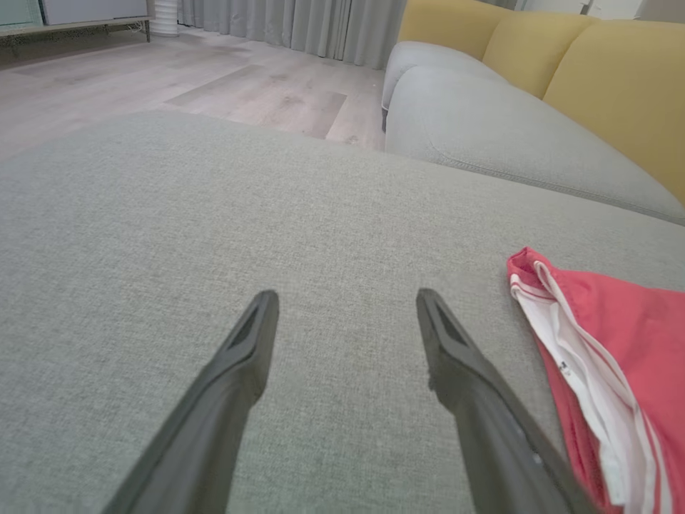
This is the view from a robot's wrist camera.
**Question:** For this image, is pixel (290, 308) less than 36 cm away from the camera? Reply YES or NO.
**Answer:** YES

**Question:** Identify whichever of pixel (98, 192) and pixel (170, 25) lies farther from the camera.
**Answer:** pixel (170, 25)

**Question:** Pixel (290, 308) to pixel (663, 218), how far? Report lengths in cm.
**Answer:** 75.6 cm

